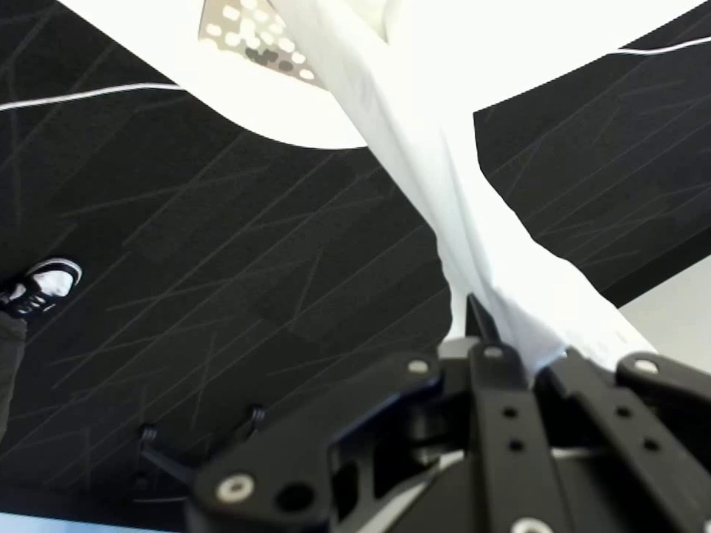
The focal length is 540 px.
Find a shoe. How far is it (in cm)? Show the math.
Location: (50, 280)
Edge pixels: (24, 278), (47, 310)
Size in pixels = sqrt((47 - 24)^2 + (310 - 278)^2) = 39 px
Physical size ≈ 10.1 cm
Distance from the camera = focal length * physical size / size in pixels = 540 * 10.1 / 39 = 139.8 cm
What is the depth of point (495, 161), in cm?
155.3
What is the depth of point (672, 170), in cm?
175.4
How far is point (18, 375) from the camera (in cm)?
170.6
